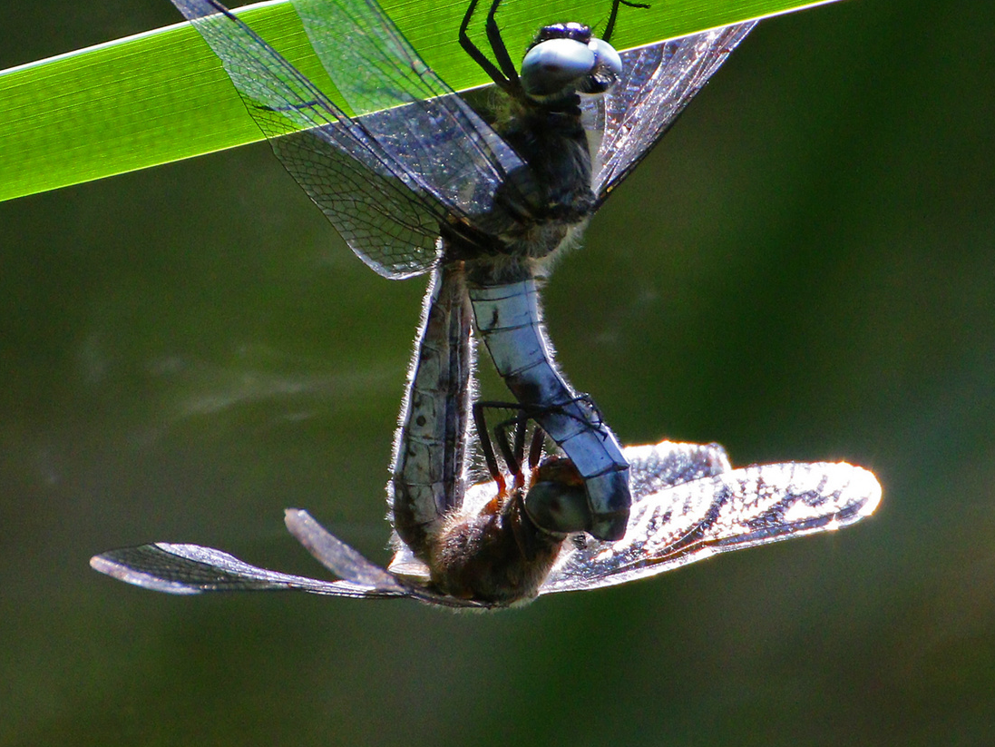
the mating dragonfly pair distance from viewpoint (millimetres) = 99
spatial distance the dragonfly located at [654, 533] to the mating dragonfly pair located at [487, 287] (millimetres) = 28
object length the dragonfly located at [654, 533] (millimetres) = 72
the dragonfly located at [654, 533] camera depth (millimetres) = 100
